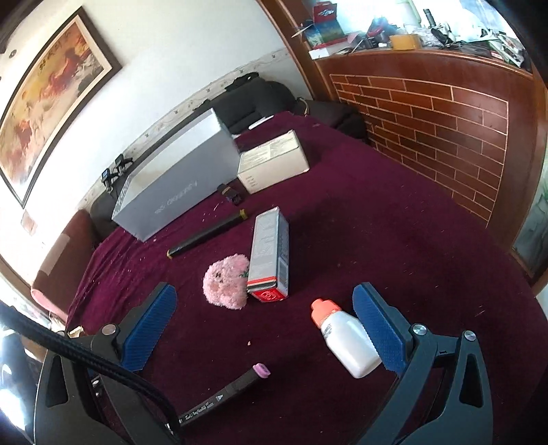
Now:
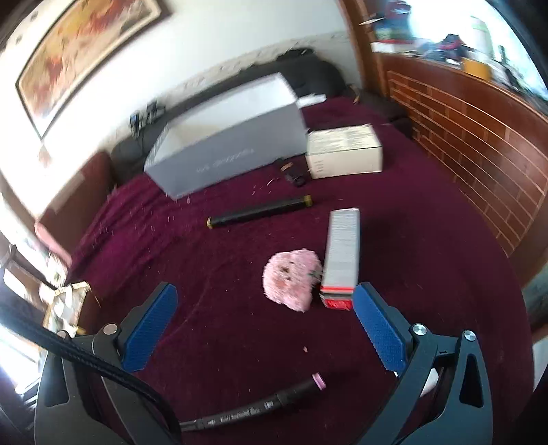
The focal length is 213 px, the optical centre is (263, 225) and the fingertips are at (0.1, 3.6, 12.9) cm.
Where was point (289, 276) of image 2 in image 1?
[221, 279]
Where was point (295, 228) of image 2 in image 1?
[235, 241]
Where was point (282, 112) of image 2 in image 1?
[212, 142]
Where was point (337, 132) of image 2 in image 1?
[266, 146]
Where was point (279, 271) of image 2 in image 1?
[213, 277]
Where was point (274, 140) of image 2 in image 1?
[212, 168]
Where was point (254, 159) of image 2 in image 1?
[201, 190]
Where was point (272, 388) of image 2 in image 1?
[221, 382]
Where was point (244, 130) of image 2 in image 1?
[184, 166]
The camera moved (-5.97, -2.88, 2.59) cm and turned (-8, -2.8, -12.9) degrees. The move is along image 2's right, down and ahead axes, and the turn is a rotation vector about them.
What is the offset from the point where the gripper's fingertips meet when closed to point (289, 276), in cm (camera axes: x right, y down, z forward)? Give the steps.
Same point in image 1: (221, 279)
Lens distortion: small
With the camera's turn undone = (221, 279) rotated by (8, 2.8, 12.9) degrees = (225, 239)
Shift in x = 225 - 289 = -64 px
Pixels from centre = 225 - 263 = -38 px
Depth = (focal length * move right - pixels from centre * move ahead) / shift = (213 * (-5.97) - (-38) * 2.59) / (-64) = (-1271.61 - (-98.42)) / (-64) = -1173.19 / (-64) = 18.3 cm
Right of the camera = (x - centre x) * depth / focal length = (289 - 263) * 18.3 / 213 = 2.2 cm
Down from the camera = (y - centre y) * depth / focal length = (276 - 225) * 18.3 / 213 = 4.4 cm
From the fingertips = (right, down, depth) - fingertips = (2.2, 4.4, 18.3) - (0.1, 3.6, 12.9) = (2.1, 0.8, 5.4) cm
Between the fingers? no
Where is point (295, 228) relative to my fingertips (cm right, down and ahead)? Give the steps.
Same point in image 1: (235, 241)
Lens distortion: small
With the camera's turn undone = (235, 241) rotated by (8, 2.8, 12.9) degrees = (246, 206)
Shift in x = 246 - 295 = -49 px
Pixels from centre = 246 - 263 = -17 px
Depth = (focal length * move right - pixels from centre * move ahead) / shift = (213 * (-5.97) - (-17) * 2.59) / (-49) = (-1271.61 - (-44.03)) / (-49) = -1227.58 / (-49) = 25.1 cm
Right of the camera = (x - centre x) * depth / focal length = (295 - 263) * 25.1 / 213 = 3.8 cm
Down from the camera = (y - centre y) * depth / focal length = (228 - 225) * 25.1 / 213 = 0.4 cm
From the fingertips = (right, down, depth) - fingertips = (3.8, 0.4, 25.1) - (0.1, 3.6, 12.9) = (3.7, -3.2, 12.2) cm
Between the fingers? no
